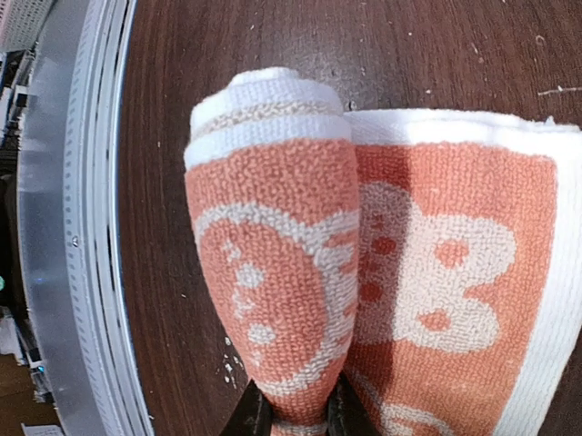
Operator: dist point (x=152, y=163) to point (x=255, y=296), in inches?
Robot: 5.1 inches
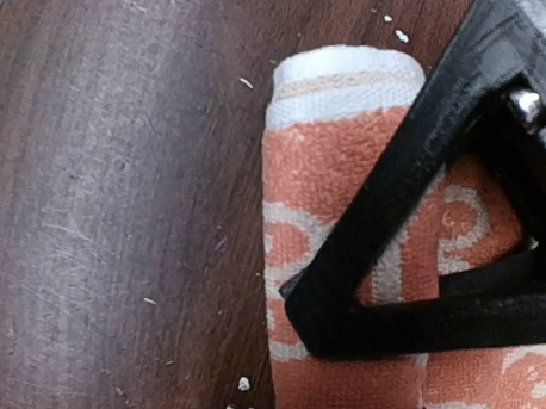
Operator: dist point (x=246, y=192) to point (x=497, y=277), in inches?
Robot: 2.7 inches
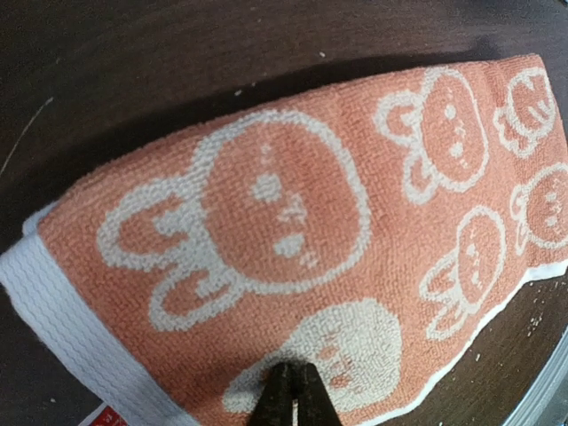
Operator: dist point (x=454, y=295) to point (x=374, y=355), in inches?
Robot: 1.7 inches
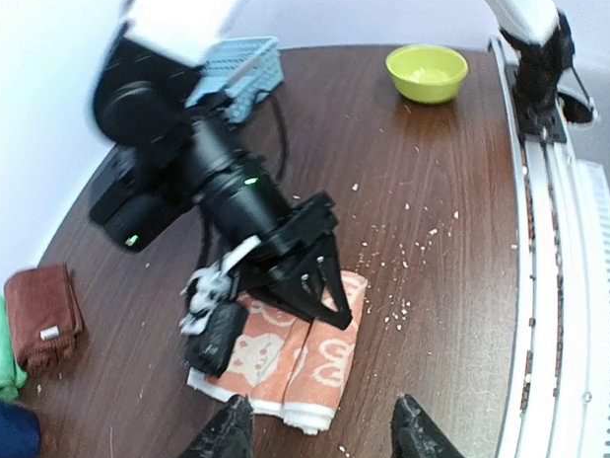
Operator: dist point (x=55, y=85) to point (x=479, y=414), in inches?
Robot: 31.3 inches
